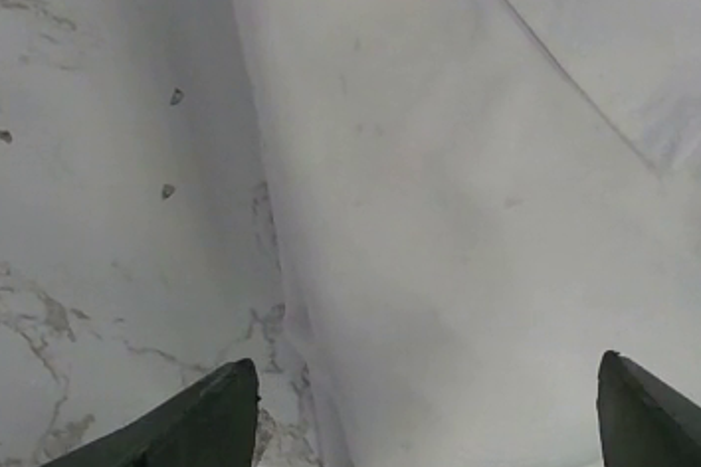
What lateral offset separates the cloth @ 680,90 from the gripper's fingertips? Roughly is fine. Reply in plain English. It's 6 centimetres right.
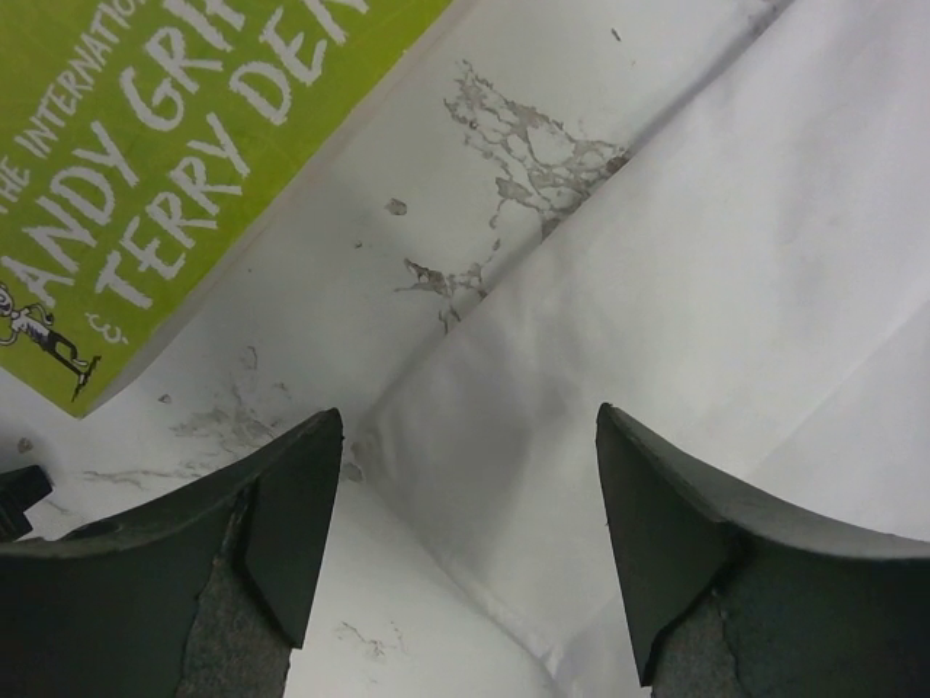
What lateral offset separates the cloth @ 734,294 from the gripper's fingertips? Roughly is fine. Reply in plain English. It's 7 centimetres right.
